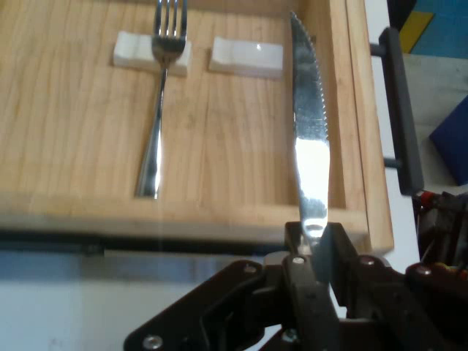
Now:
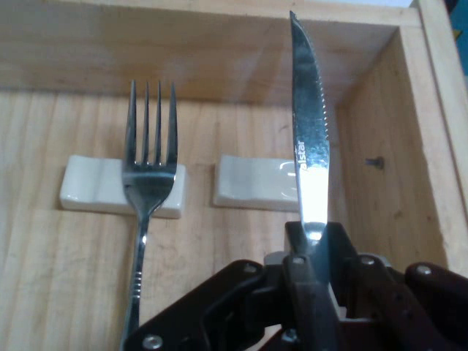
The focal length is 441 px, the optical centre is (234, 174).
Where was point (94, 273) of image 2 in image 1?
[133, 102]
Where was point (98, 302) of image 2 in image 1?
[135, 117]
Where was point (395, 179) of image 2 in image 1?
[319, 43]
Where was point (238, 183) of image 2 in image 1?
[224, 54]
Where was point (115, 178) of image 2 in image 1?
[146, 45]
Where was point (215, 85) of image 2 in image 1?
out of view
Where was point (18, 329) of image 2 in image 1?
[88, 127]
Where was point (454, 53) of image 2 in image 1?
out of view
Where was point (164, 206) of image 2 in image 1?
[177, 64]
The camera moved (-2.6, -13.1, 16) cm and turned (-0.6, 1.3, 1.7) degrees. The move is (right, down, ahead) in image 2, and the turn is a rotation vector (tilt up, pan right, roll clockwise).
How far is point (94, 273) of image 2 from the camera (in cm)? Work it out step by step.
In image 1: (133, 102)
Lens distortion: small
Without the rotation = (133, 102) rotated by (0.6, -1.3, -1.7) degrees = (120, 100)
Disparity in y = 100 - 273 = -173 px
Pixels from centre = 100 - 174 = -74 px
Depth = (focal length * move down - pixels from centre * move ahead) / disparity = (441 * (-13.1) - (-74) * 16) / (-173) = (-5777.1 - (-1184)) / (-173) = -4593.1 / (-173) = 26.5 cm
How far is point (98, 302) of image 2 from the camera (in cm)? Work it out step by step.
In image 1: (135, 117)
Lens distortion: small
Without the rotation = (135, 117) rotated by (0.6, -1.3, -1.7) degrees = (123, 115)
Disparity in y = 115 - 302 = -187 px
Pixels from centre = 115 - 174 = -59 px
Depth = (focal length * move down - pixels from centre * move ahead) / disparity = (441 * (-13.1) - (-59) * 16) / (-187) = (-5777.1 - (-944)) / (-187) = -4833.1 / (-187) = 25.8 cm
